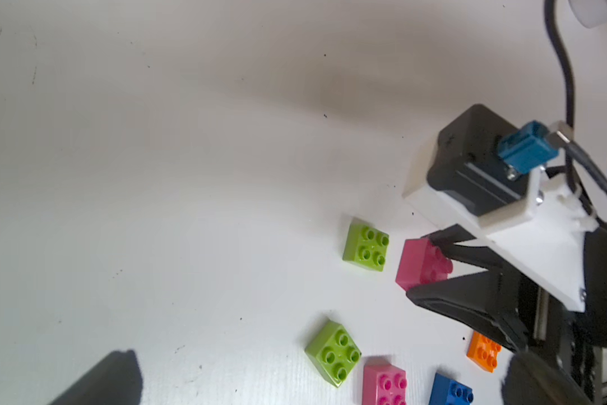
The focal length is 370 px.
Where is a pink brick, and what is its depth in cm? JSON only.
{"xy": [385, 378], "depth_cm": 30.9}
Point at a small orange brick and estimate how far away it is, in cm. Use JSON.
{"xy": [489, 362], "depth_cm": 38.4}
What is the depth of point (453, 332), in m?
0.378
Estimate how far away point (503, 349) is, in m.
0.408
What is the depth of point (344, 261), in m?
0.331
